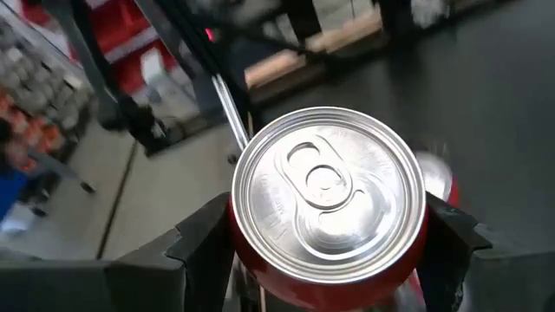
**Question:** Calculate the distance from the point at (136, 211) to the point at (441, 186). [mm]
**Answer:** 2152mm

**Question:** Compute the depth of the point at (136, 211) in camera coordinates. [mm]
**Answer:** 1998mm

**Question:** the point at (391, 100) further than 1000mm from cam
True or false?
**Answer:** False

